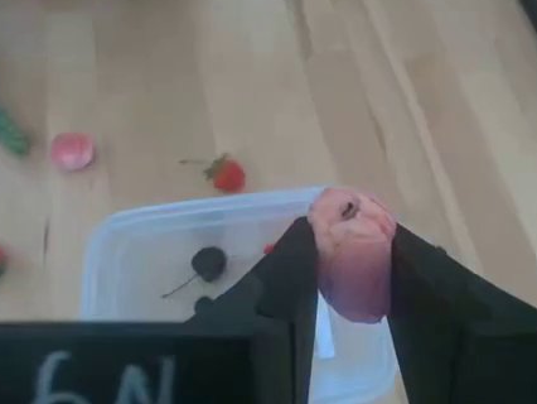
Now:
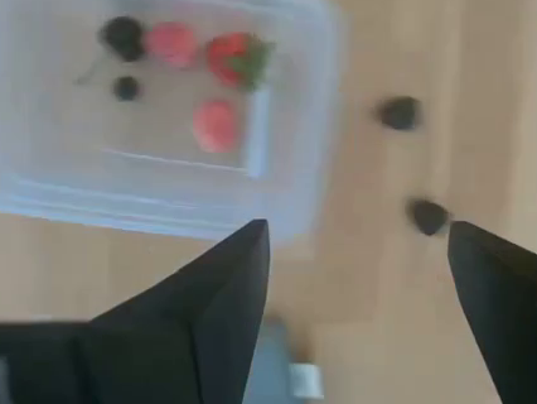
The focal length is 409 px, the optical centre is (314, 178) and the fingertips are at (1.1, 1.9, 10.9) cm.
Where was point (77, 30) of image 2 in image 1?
[169, 267]
